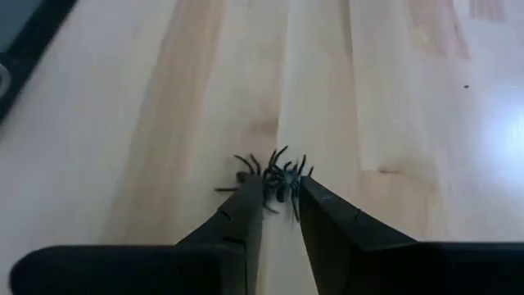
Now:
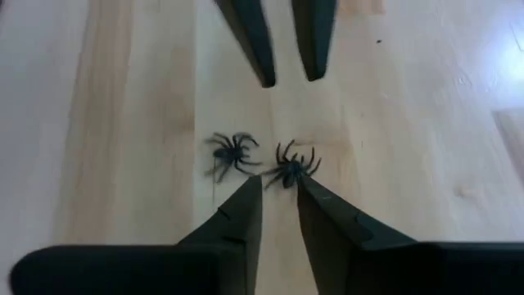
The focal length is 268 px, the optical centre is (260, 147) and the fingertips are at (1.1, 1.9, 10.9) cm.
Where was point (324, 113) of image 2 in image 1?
[411, 146]
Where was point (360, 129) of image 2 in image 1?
[449, 169]
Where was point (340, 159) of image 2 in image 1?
[427, 197]
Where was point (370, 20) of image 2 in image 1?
[457, 64]
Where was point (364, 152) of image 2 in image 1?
[451, 194]
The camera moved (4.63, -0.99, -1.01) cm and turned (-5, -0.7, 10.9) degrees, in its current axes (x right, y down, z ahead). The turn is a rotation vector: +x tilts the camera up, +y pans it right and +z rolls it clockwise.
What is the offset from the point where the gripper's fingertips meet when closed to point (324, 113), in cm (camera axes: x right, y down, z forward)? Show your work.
In image 1: (411, 146)
Lens distortion: small
Without the rotation = (411, 146) rotated by (5, 0.7, -10.9) degrees = (411, 93)
Parallax in x = 411 − 324 = 87 px
Pixels from centre = 411 − 260 = 151 px
Depth = (focal length × move right − pixels from centre × move ahead) / parallax = (268 × 4.63 − 151 × (-1.01)) / 87 = (1240.84 − (-152.51)) / 87 = 1393.35 / 87 = 16.0 cm
Right of the camera = (x − centre x) × depth / focal length = (324 − 260) × 16.0 / 268 = 3.8 cm
Down from the camera = (y − centre y) × depth / focal length = (113 − 147) × 16.0 / 268 = -2.0 cm
Offset = (right, down, depth) − fingertips = (3.8, -2.0, 16.0) − (1.1, 1.9, 10.9) = (2.7, -3.9, 5.1) cm
Would the fingertips close on that exact spot? no
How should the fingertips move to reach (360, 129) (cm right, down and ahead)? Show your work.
In image 1: (449, 169)
Lens distortion: small
Without the rotation = (449, 169) rotated by (5, 0.7, -10.9) degrees = (453, 109)
Parallax in x = 453 − 360 = 93 px
Pixels from centre = 453 − 260 = 193 px
Depth = (focal length × move right − pixels from centre × move ahead) / parallax = (268 × 4.63 − 193 × (-1.01)) / 93 = (1240.84 − (-194.93)) / 93 = 1435.77 / 93 = 15.4 cm
Right of the camera = (x − centre x) × depth / focal length = (360 − 260) × 15.4 / 268 = 5.7 cm
Down from the camera = (y − centre y) × depth / focal length = (129 − 147) × 15.4 / 268 = -1.0 cm
Offset = (right, down, depth) − fingertips = (5.7, -1.0, 15.4) − (1.1, 1.9, 10.9) = (4.6, -2.9, 4.5) cm
Would the fingertips close on that exact spot? no
